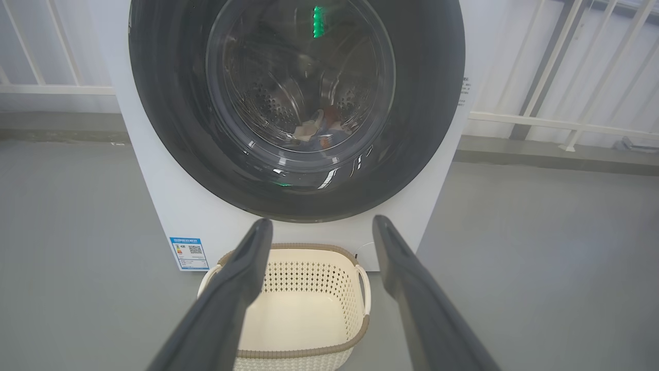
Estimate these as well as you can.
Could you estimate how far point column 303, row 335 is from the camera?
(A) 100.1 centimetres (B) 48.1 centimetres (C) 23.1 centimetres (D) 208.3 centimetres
B

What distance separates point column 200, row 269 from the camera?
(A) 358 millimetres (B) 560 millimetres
B

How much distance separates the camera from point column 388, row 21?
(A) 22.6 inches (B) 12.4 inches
B

